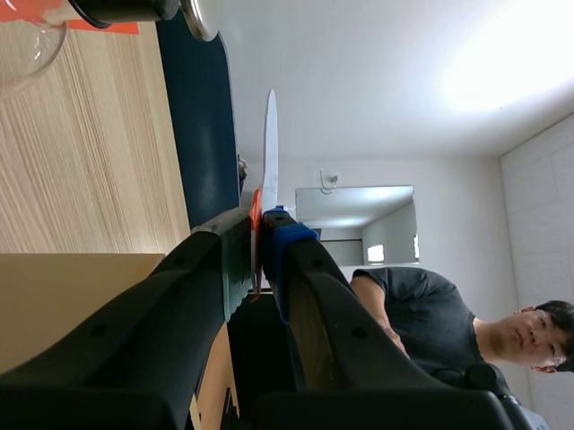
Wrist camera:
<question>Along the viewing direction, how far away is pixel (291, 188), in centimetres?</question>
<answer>278.8</answer>
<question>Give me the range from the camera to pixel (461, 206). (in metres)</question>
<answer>2.699</answer>
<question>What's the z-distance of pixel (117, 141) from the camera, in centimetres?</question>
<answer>35.7</answer>
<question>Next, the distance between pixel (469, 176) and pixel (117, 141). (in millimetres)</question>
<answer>2853</answer>
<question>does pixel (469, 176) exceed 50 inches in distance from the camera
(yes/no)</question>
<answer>Yes</answer>
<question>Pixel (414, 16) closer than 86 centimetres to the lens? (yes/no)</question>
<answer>No</answer>
